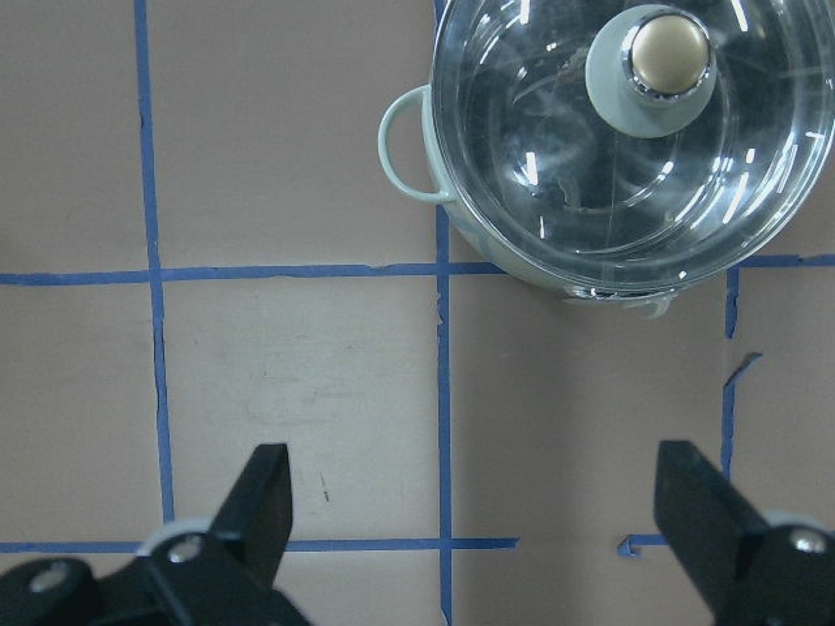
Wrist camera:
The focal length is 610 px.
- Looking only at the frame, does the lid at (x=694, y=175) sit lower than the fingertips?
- no
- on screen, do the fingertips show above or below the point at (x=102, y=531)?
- above
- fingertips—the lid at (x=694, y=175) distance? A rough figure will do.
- about 35 cm
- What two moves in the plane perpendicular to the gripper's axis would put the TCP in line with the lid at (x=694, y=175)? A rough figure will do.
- right 17 cm; up 8 cm
